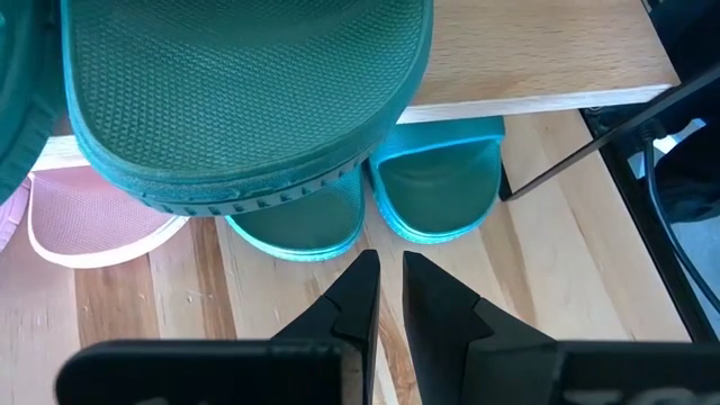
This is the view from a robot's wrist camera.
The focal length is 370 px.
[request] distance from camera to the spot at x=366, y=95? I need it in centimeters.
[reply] 9.4 cm.
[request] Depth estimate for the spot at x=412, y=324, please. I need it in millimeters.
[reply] 89 mm.
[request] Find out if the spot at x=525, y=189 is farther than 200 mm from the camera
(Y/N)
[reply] Y.
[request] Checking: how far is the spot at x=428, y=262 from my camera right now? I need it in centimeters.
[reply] 9.5 cm.
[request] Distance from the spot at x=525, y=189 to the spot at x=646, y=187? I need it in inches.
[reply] 4.7 in.
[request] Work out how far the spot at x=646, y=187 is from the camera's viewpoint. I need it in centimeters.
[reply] 29.9 cm.
